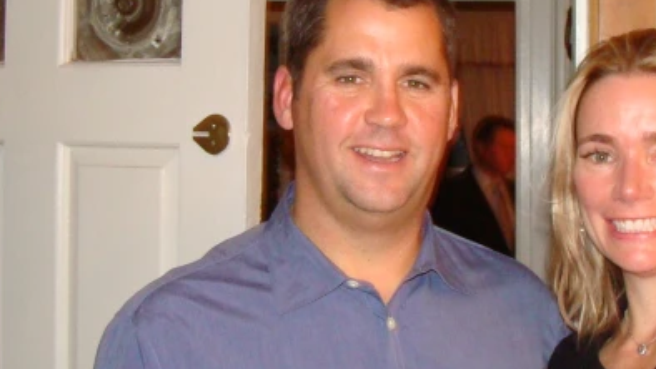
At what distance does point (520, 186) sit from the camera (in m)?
3.44

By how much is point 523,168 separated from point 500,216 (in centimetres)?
21

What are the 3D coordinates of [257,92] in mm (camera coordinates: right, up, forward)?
(-139, 184, 2135)

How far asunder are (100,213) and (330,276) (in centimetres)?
98

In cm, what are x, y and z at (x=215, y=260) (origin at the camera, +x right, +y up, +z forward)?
(-14, -10, 137)

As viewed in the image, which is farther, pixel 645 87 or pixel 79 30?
pixel 79 30

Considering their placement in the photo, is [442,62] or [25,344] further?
[25,344]

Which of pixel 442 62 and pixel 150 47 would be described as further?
pixel 150 47

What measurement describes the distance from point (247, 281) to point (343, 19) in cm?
35

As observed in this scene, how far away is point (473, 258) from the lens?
1494 mm

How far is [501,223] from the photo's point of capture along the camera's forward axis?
359 cm

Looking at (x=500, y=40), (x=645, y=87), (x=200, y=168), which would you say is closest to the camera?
(x=645, y=87)

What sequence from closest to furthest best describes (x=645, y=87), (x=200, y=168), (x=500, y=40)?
(x=645, y=87)
(x=200, y=168)
(x=500, y=40)

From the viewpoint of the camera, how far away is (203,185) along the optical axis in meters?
2.12

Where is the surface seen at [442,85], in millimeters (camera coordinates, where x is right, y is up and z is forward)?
(145, 126, 1346)

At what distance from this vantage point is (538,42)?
3.43 meters

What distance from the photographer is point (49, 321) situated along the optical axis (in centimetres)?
222

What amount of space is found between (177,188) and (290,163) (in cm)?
153

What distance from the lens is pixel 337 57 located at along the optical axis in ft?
4.32

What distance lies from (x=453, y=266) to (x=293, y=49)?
1.19 feet

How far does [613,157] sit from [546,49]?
2.24m

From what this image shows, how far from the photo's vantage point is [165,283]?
133cm

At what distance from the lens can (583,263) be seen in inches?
56.8
